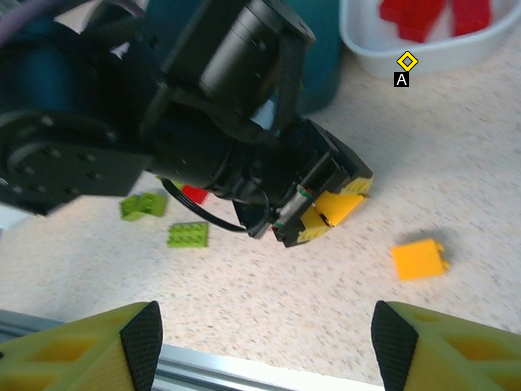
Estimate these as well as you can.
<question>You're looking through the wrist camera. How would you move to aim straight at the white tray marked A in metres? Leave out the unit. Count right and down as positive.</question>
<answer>0.142, -0.056</answer>
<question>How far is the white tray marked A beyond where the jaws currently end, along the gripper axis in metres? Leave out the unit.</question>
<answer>0.275</answer>
